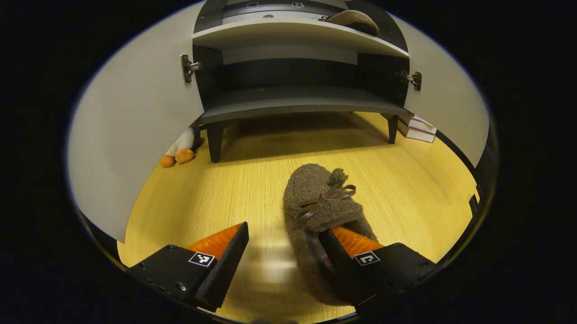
I want to know how far the spot at (382, 200) is from the camera. (Unit: centimeters) Return JSON. Answer: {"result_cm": 19.7}
Is the spot at (230, 234) nearer the camera than the spot at (273, 237), or is it the reverse? Return JSON. Answer: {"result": "spot at (230, 234)"}
Please estimate how far the spot at (249, 66) lies from the spot at (273, 237). (Unit: centimeters) Return JSON. Answer: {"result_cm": 52.2}
Depth estimate for the spot at (192, 187), please. (Unit: centimeters) Return JSON. Answer: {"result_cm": 23.7}
For this photo, is the spot at (249, 66) or the spot at (393, 178) closer to the camera? Return JSON. Answer: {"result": "spot at (393, 178)"}
How far is the spot at (397, 118) from me, looking through this camera? (Unit: centimeters) Return JSON. Answer: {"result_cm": 26.8}
